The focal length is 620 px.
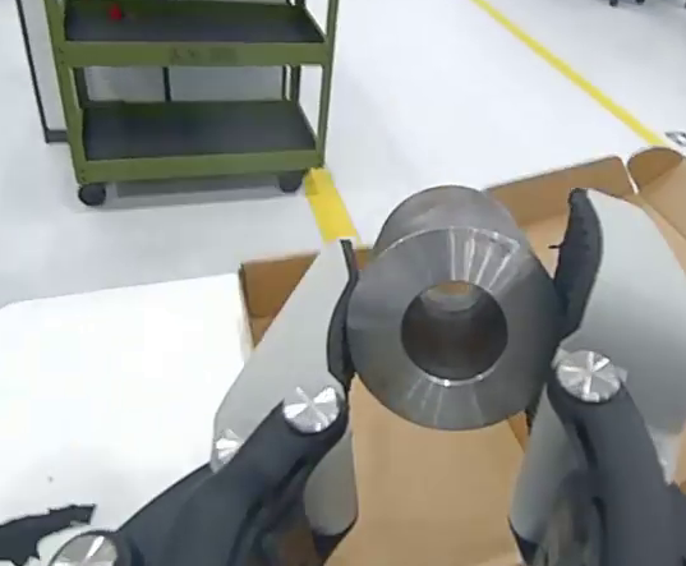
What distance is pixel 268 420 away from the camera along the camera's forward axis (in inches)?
3.54

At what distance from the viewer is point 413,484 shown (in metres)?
0.481

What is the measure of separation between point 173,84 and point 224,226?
18.76 inches

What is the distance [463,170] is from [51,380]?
1.462 meters

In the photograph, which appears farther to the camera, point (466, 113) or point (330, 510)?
point (466, 113)

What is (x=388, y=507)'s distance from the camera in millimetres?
468

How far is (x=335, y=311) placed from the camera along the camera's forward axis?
0.107m

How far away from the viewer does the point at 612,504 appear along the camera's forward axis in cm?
7.0

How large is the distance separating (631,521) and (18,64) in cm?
251.7

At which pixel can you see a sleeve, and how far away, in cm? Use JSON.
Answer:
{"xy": [449, 341], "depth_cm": 11.1}

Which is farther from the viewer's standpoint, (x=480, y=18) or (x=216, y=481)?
(x=480, y=18)

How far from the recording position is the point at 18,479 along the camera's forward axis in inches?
19.33

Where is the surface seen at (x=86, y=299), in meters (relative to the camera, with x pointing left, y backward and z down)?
(0.246, -0.623, 0.015)

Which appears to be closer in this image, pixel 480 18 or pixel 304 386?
pixel 304 386

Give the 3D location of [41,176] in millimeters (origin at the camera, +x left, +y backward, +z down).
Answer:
(799, -1712, -284)

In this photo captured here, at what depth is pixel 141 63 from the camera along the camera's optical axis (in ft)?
4.631

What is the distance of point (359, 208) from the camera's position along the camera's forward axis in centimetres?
166.4

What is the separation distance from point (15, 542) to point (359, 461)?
23.2 centimetres
